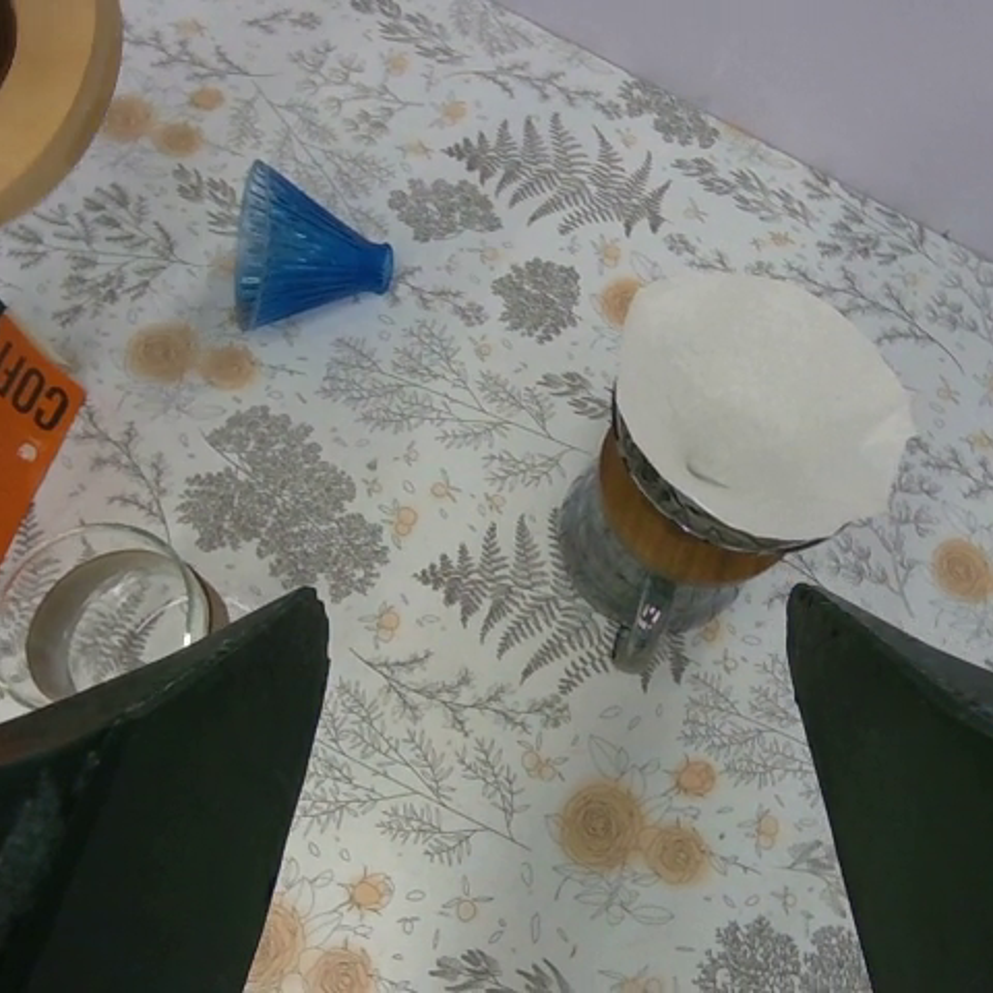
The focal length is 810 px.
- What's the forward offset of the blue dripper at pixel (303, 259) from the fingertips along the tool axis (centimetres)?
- 31.6 centimetres.
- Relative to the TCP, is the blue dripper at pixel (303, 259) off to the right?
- No.
